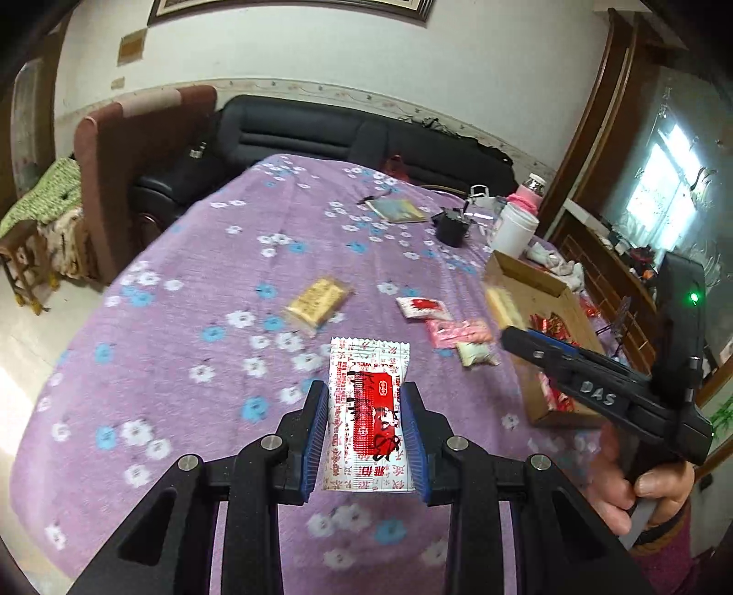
<question>What's the front-to-back distance from the red-and-white sachet near (369,408) to point (417,85), relative to the camera?
A: 1852 millimetres
B: 665 millimetres
C: 3091 millimetres
D: 1109 millimetres</question>
<answer>D</answer>
<question>Tell me whether the purple floral cloth near (183,365) is closer to the camera than the cardboard box near (534,286).
A: No
B: Yes</question>
<answer>B</answer>
<question>Please compute the straight-line distance between the red-and-white sachet near (369,408) and the cardboard box near (534,286).
A: 138 millimetres
B: 502 millimetres
C: 263 millimetres
D: 72 millimetres</question>
<answer>B</answer>
<question>what is distance of point (508,385) to the camera
A: 296 millimetres
B: 152 millimetres
C: 577 millimetres
D: 1123 millimetres</question>
<answer>A</answer>
<question>Give me the depth of point (423,457).
A: 119 millimetres
B: 74 millimetres
C: 193 millimetres</question>
<answer>B</answer>
<question>How far from the camera would you say point (458,135) is?
A: 1385 millimetres
B: 2959 millimetres
C: 648 millimetres</question>
<answer>A</answer>
<question>Tell me how far into the scene point (252,140) sits, measured from the camera.
A: 1232 millimetres
B: 574 millimetres
C: 267 millimetres</question>
<answer>A</answer>
<question>Given point (283,516) and point (176,137), return the one closer to the camera.
A: point (176,137)
B: point (283,516)</question>
<answer>B</answer>
